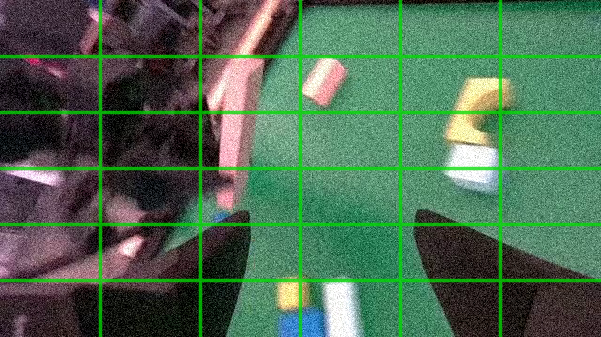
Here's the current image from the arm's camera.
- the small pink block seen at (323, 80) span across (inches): 1.8
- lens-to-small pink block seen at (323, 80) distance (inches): 16.4
